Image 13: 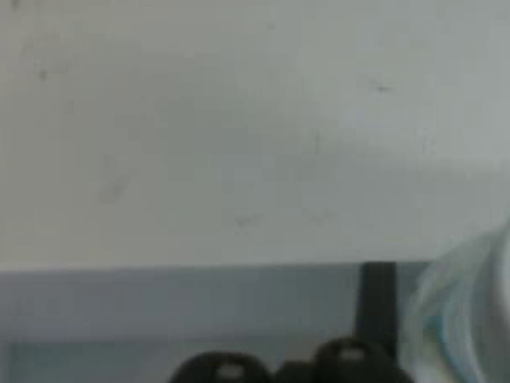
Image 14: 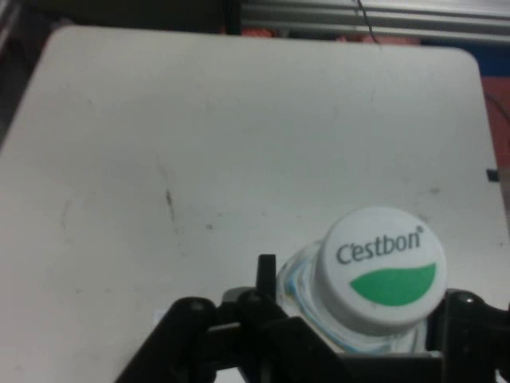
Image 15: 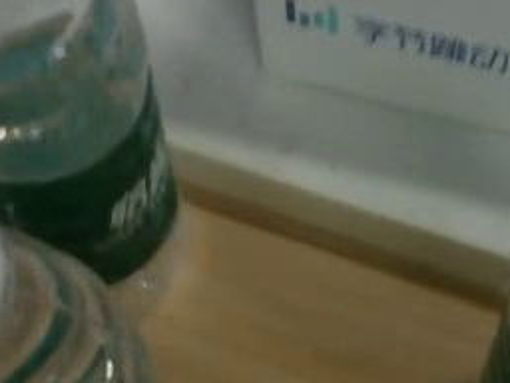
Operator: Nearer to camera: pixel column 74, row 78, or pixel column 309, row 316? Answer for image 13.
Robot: pixel column 309, row 316
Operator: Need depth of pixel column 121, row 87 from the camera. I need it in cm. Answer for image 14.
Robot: 63.1
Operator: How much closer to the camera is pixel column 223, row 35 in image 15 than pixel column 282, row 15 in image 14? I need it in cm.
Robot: 27.3
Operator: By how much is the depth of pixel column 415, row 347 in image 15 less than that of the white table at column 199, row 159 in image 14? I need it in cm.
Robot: 21.4
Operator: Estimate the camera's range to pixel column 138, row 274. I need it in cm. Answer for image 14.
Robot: 50.6
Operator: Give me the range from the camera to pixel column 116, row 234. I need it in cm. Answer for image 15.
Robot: 33.0
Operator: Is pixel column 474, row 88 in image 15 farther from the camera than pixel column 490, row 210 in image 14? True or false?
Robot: False
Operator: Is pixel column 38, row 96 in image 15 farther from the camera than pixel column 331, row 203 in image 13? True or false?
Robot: False
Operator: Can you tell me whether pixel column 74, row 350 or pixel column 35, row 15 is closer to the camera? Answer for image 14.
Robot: pixel column 74, row 350
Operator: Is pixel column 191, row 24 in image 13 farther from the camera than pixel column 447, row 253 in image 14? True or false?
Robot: False
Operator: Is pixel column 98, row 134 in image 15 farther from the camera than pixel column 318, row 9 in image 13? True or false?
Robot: False
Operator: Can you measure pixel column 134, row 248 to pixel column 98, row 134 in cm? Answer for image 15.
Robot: 5.5
